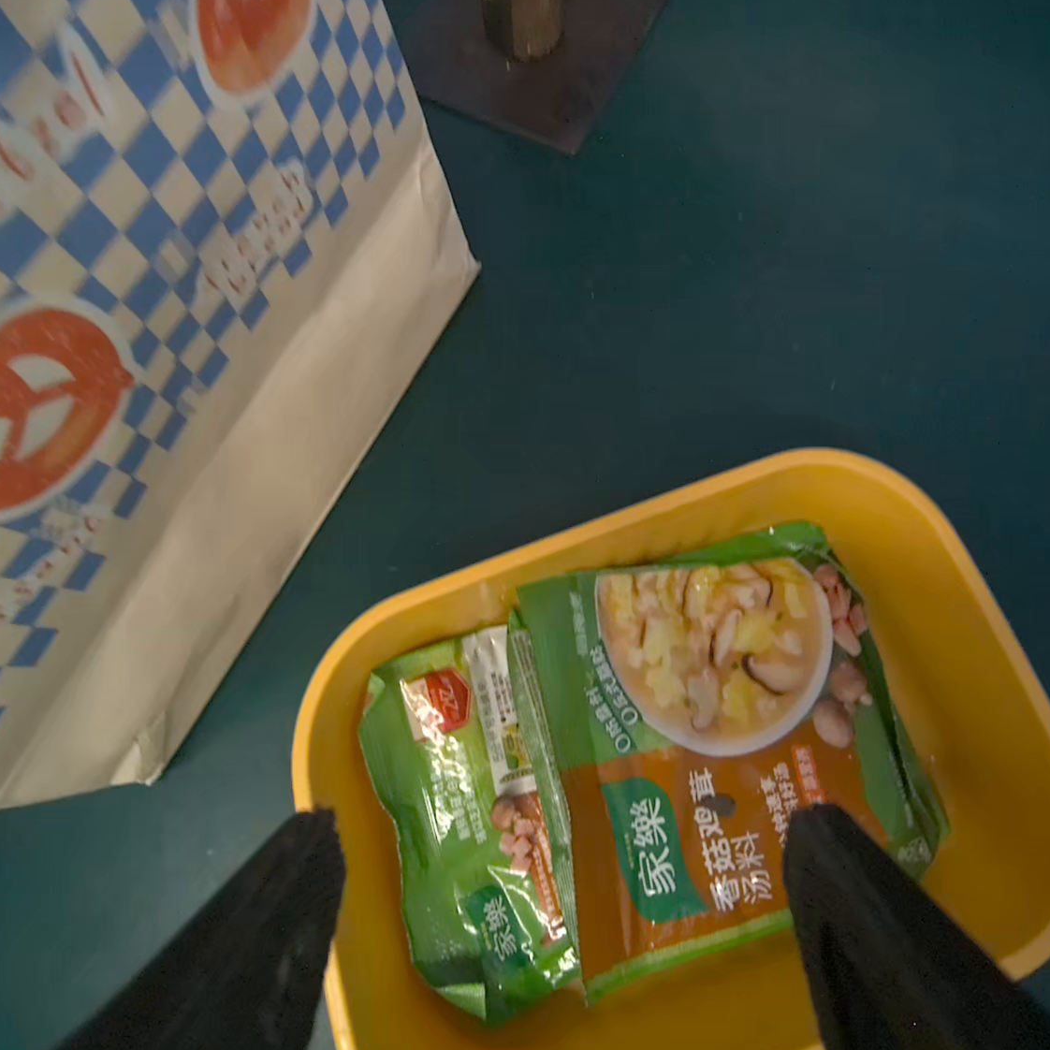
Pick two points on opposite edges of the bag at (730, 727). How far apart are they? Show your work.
Real span ≈ 13.9 cm
Edges: (547, 797), (882, 670)
Span in pixels = sqrt((882 - 547)^2 + (797 - 670)^2) = 358 px
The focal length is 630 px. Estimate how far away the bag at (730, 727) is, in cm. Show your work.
Distance from the camera = focal length * real span / span in pixels = 630 * 13.9 / 358 = 24.5 cm
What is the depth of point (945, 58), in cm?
39.6
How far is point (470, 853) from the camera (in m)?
0.239
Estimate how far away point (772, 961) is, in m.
0.216
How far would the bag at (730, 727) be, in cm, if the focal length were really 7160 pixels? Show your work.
Distance from the camera = focal length * real span / span in pixels = 7160 * 13.9 / 358 = 278.0 cm
